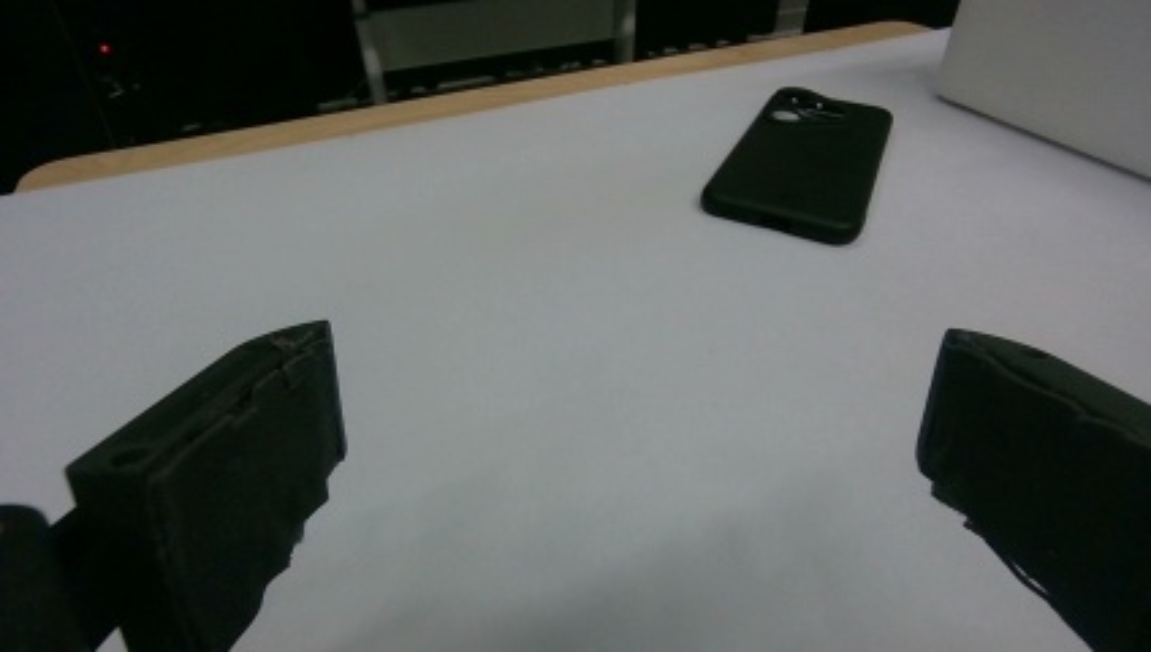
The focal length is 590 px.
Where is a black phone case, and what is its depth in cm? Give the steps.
Pixel: (794, 183)
Opposite edges: (737, 146), (874, 180)
Size in pixels = √((874 - 737)² + (180 - 146)²) = 141 px
Actual size ≈ 7.4 cm
Depth = focal length × actual size / size in pixels = 590 × 7.4 / 141 = 31.0 cm
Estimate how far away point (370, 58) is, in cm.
152.2
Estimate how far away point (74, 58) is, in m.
1.067
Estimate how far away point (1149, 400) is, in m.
0.205
